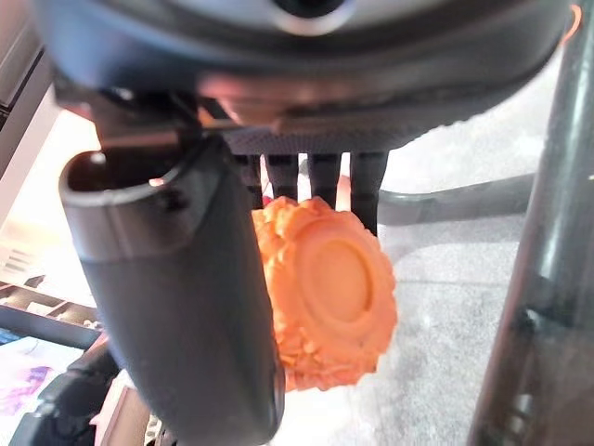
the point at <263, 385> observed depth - 6.9 cm
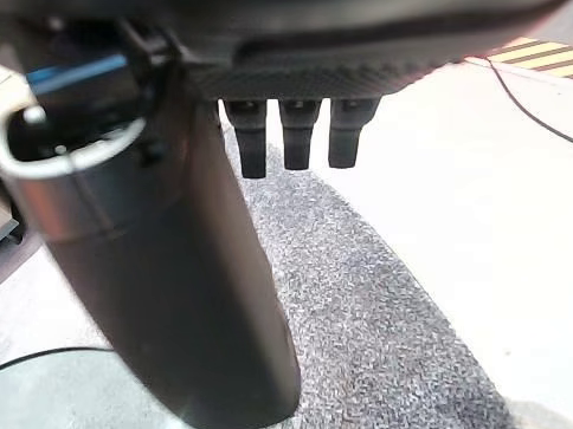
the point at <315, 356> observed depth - 46.8 cm
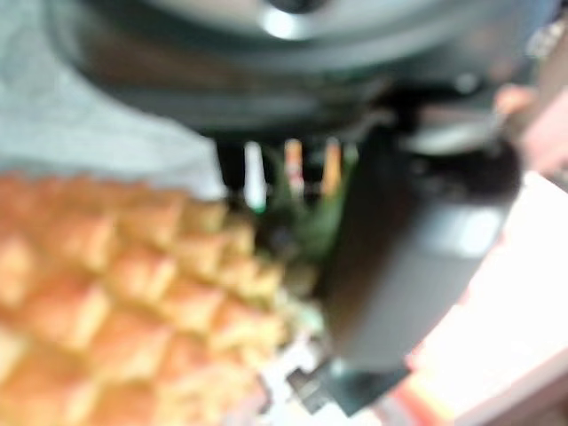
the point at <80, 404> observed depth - 6.6 cm
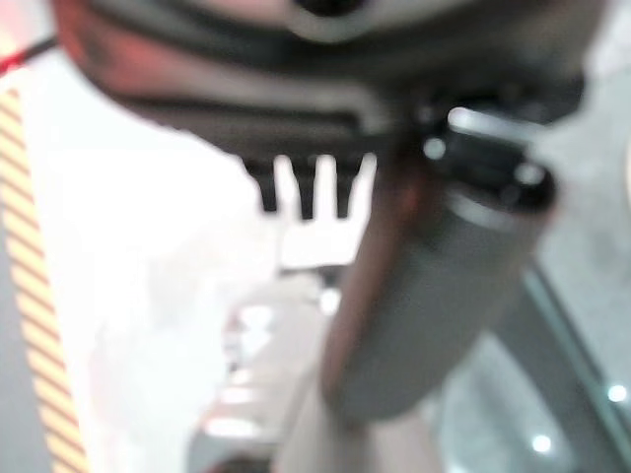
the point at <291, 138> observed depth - 6.7 cm
